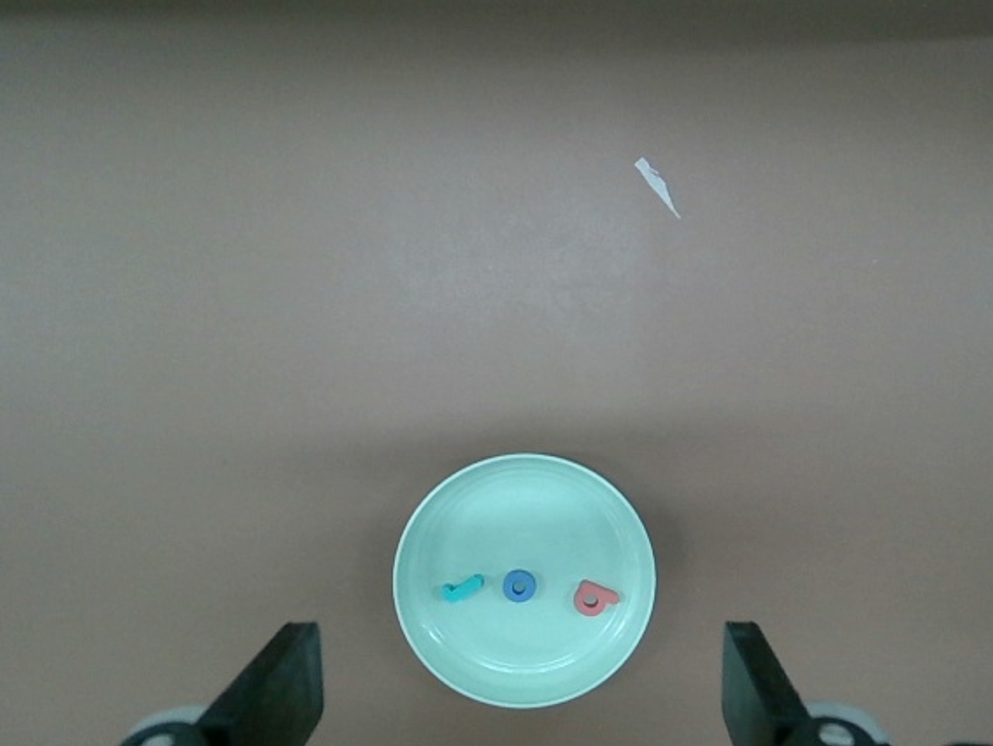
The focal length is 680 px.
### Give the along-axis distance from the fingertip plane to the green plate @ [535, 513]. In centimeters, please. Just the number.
36.1

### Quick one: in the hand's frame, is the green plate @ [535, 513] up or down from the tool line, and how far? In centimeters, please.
down by 7.4

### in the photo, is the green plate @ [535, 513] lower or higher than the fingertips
higher

